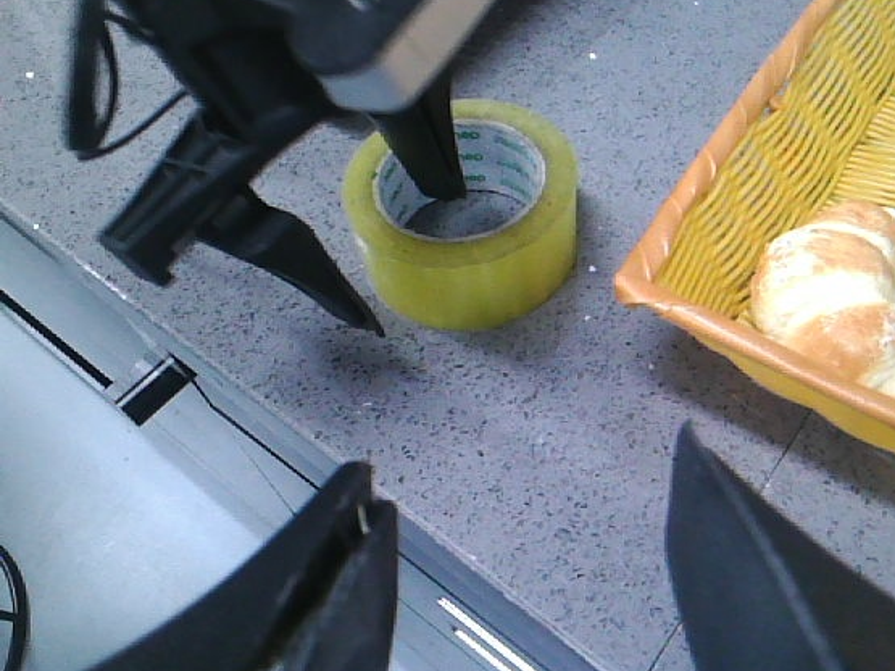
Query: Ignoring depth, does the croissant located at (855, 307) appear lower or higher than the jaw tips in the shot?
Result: higher
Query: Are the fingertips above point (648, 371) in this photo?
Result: no
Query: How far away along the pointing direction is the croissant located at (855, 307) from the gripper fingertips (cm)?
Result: 17
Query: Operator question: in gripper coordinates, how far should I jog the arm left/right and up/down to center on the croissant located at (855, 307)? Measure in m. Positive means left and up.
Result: -0.12, -0.04
